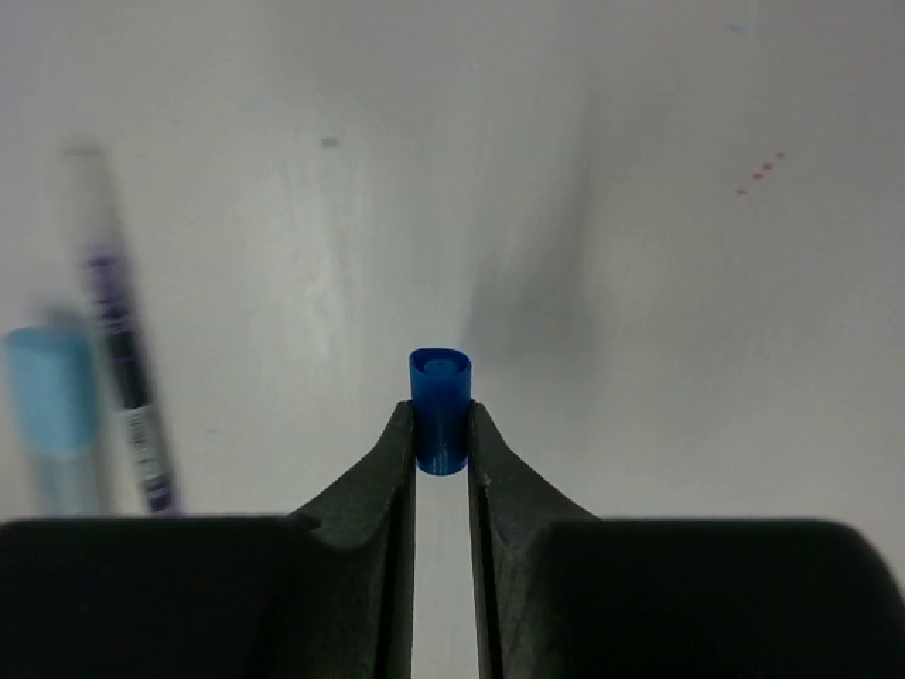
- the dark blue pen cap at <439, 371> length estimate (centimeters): 3.2
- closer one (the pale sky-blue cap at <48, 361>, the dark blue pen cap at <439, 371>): dark blue pen cap
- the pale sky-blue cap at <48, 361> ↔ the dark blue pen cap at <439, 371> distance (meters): 0.143
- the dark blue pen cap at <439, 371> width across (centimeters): 1.3
